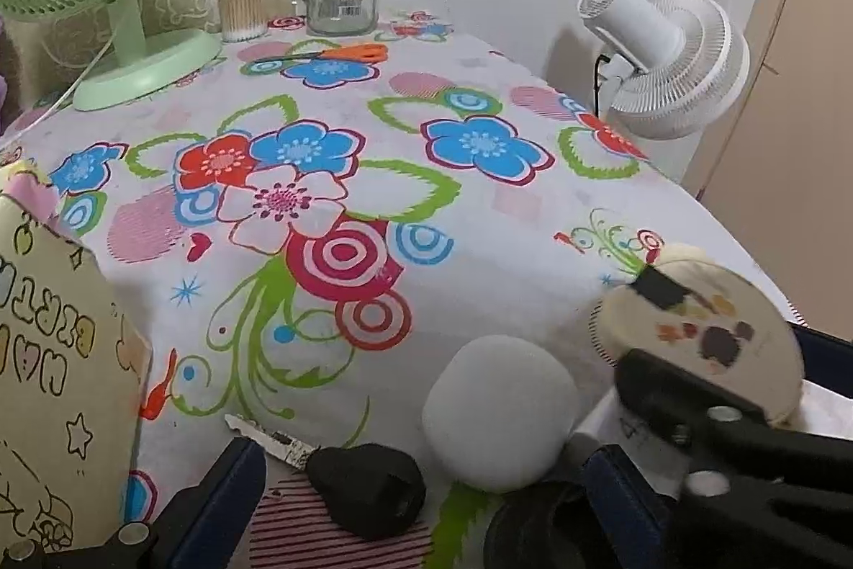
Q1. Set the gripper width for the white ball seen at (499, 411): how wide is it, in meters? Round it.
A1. It's about 0.05 m across.

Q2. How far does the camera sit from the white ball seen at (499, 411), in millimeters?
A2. Somewhere near 134 mm.

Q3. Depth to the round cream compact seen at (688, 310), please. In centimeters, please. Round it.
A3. Maybe 13 cm.

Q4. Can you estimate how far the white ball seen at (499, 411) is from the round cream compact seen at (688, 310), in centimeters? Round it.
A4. Looks like 7 cm.

